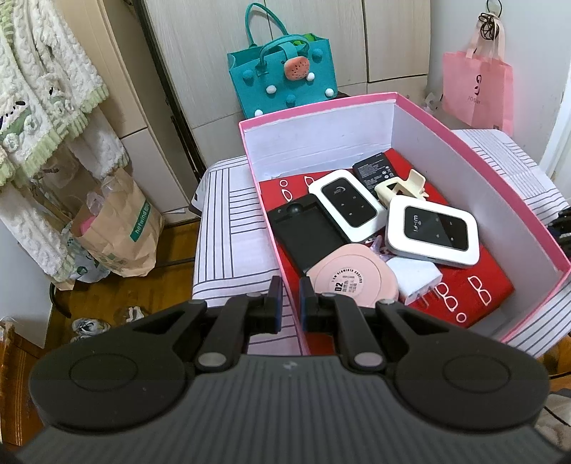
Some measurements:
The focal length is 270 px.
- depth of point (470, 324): 7.2 inches
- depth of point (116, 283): 43.3 inches
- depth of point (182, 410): 1.6 inches
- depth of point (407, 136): 12.1 inches
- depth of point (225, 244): 12.2 inches
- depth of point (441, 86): 36.2 inches
